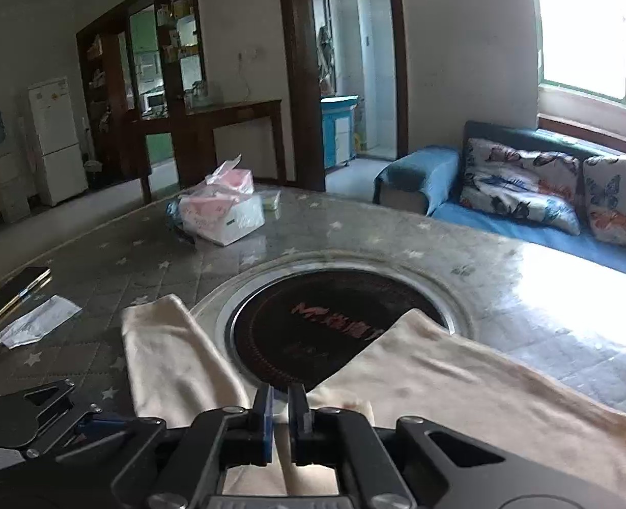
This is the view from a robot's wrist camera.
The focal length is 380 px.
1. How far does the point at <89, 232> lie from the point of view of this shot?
0.69 m.
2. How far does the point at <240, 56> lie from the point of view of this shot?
2.43 m.
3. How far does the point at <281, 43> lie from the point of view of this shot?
2.26 m.
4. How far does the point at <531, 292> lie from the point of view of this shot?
0.43 m.
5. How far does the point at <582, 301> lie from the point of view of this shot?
0.41 m.
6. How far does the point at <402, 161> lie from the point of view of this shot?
1.55 m.
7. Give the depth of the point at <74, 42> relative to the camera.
3.39 m.
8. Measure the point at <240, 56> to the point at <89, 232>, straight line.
2.23 m.
